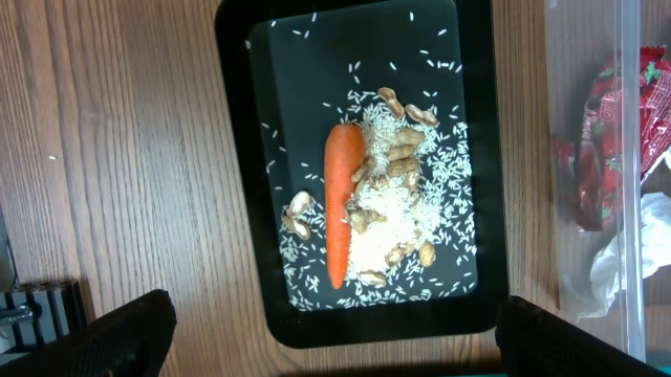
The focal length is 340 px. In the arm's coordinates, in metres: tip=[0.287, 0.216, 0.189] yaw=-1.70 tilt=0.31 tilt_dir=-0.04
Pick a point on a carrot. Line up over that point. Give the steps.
Carrot: pixel (341, 199)
Going straight down, the gripper lands at: (341, 202)
Gap right in the image ≈ 0.000 m
Gap up in the image ≈ 0.002 m
Image right, in the arm's axes = (cos(yaw), sin(yaw)) = (cos(-1.70), sin(-1.70)) = (-0.129, -0.992)
Image up, in the arm's axes = (-sin(yaw), cos(yaw)) = (0.992, -0.129)
Move = gap right · image right + gap up · image up = 0.000 · (-0.129, -0.992) + 0.002 · (0.992, -0.129) = (0.002, 0.000) m
Target = tip + move = (0.287, 0.216) + (0.002, 0.000) = (0.289, 0.216) m
Distance to move = √(0.002² + 0.000²) = 0.002 m
Lined up before moving (within 0.02 m)? 0.002 < 0.02, so yes
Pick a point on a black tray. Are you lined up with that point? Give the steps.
Black tray: pixel (250, 157)
Going straight down, the gripper lands at: (341, 202)
Gap right in the image ≈ -0.076 m
Gap up in the image ≈ 0.032 m
Image right, in the arm's axes = (cos(yaw), sin(yaw)) = (cos(-1.70), sin(-1.70)) = (-0.129, -0.992)
Image up, in the arm's axes = (-sin(yaw), cos(yaw)) = (0.992, -0.129)
Move = gap right · image right + gap up · image up = -0.076 · (-0.129, -0.992) + 0.032 · (0.992, -0.129) = (0.042, 0.071) m
Target = tip + move = (0.287, 0.216) + (0.042, 0.071) = (0.329, 0.287) m
Distance to move = √(0.042² + 0.071²) = 0.082 m
Lined up (within 0.02 m)? 0.082 ≥ 0.02, so no
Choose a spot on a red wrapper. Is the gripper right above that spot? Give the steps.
Red wrapper: pixel (603, 157)
Going straight down, the gripper lands at: (341, 202)
Gap right in the image ≈ 0.178 m
Gap up in the image ≈ 0.037 m
Image right, in the arm's axes = (cos(yaw), sin(yaw)) = (cos(-1.70), sin(-1.70)) = (-0.129, -0.992)
Image up, in the arm's axes = (-sin(yaw), cos(yaw)) = (0.992, -0.129)
Move = gap right · image right + gap up · image up = 0.178 · (-0.129, -0.992) + 0.037 · (0.992, -0.129) = (0.014, -0.181) m
Target = tip + move = (0.287, 0.216) + (0.014, -0.181) = (0.301, 0.035) m
Distance to move = √(0.014² + (-0.181)²) = 0.182 m
Lined up (within 0.02 m)? 0.182 ≥ 0.02, so no
